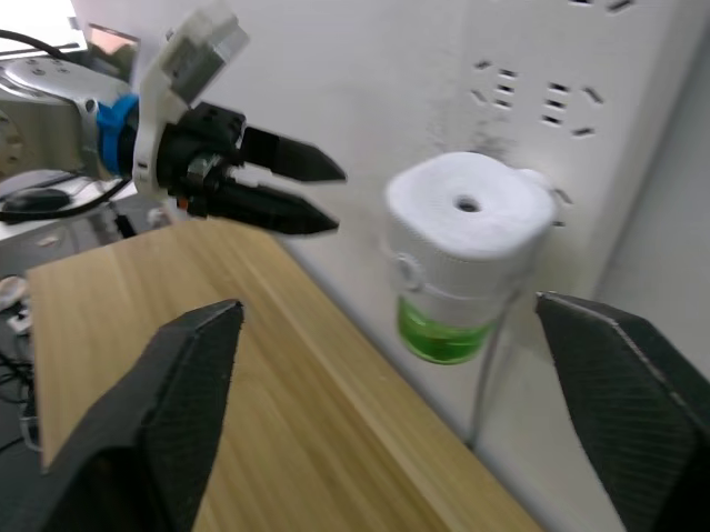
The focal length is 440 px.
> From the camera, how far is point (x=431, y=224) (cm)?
Approx. 15.5 centimetres
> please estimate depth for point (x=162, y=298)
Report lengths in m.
Approx. 0.491 metres
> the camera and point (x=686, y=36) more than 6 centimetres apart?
Yes
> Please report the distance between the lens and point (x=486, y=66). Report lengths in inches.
Approx. 7.3 inches
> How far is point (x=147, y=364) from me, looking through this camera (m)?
Approx. 0.070 metres
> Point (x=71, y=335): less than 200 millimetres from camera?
No
